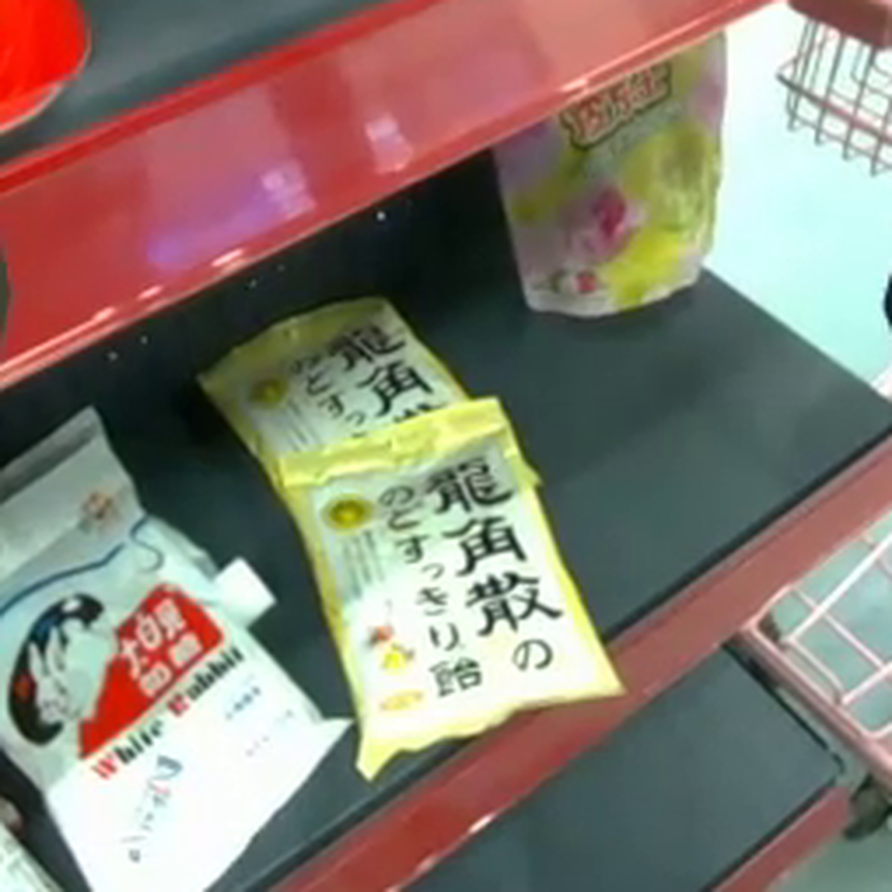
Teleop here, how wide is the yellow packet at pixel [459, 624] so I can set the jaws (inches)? I'd say 4.9in.
